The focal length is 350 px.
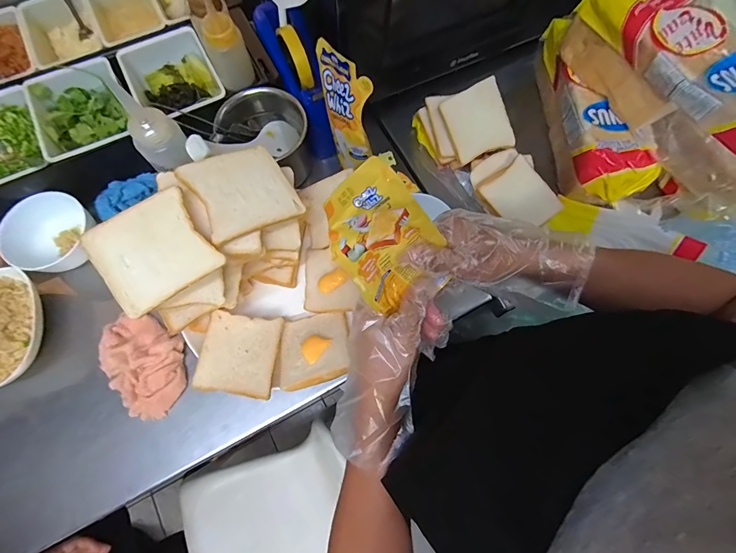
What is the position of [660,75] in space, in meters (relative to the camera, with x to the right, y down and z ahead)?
(0.340, -0.234, 0.405)

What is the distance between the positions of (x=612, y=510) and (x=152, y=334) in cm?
48.1

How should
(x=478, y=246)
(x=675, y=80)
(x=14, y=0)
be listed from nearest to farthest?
(x=478, y=246) → (x=675, y=80) → (x=14, y=0)

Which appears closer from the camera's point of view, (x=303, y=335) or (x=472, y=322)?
(x=303, y=335)

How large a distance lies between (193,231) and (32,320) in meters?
0.285

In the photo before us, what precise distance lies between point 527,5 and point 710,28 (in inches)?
9.78

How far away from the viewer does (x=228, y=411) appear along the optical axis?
42.5 cm

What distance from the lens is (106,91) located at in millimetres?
491

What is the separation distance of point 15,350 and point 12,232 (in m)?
0.148

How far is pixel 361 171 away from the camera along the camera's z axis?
0.260 m

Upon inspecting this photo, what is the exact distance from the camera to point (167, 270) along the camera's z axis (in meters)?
0.319

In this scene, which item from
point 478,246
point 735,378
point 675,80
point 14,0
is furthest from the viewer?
point 14,0

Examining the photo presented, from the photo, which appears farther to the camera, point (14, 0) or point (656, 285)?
point (14, 0)

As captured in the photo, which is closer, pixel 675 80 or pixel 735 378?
pixel 735 378

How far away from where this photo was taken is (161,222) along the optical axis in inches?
12.32

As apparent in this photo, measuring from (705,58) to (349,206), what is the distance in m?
0.453

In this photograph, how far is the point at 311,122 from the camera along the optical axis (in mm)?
481

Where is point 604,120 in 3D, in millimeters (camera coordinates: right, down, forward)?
(320, -211, 470)

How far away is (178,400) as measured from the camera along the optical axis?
0.431 meters

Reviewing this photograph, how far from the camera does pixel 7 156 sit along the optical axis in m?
0.464

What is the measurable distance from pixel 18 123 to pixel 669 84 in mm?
820

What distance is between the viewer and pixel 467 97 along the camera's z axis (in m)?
0.490

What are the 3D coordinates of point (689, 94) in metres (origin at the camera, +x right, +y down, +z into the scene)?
(0.359, -0.203, 0.388)
